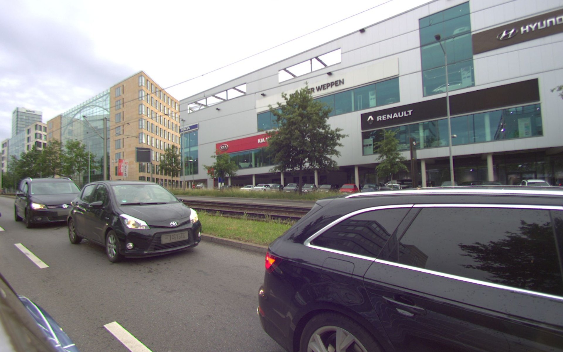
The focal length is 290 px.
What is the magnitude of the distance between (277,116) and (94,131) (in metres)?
17.5

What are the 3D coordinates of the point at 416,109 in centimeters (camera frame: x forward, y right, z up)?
(3240, 1548, 702)

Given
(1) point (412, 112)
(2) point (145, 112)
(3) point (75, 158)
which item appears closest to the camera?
(1) point (412, 112)

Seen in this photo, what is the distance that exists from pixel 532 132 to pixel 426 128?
5670 cm

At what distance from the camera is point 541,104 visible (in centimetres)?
2600

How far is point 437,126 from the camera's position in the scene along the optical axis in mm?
31275

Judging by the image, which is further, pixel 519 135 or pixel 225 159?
pixel 225 159

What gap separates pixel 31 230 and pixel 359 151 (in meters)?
33.1

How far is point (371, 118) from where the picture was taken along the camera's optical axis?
3555 cm

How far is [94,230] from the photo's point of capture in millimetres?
6150

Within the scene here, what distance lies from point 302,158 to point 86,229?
22915 mm

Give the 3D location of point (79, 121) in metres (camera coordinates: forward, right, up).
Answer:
(26.20, -17.67, 4.67)

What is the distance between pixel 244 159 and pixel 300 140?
1518 inches

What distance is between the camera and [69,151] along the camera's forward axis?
66854 millimetres

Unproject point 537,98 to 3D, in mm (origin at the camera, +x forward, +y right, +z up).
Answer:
(25987, 23164, 6578)

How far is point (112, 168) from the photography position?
236 ft

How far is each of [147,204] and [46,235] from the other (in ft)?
15.7

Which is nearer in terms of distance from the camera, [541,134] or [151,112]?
[541,134]

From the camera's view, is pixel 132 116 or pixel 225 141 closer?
pixel 225 141

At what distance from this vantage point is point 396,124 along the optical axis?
3372 cm

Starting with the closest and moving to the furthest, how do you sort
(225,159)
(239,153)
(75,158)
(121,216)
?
(121,216) → (225,159) → (239,153) → (75,158)

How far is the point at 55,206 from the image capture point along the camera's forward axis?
947 centimetres

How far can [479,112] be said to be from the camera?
94.6 ft
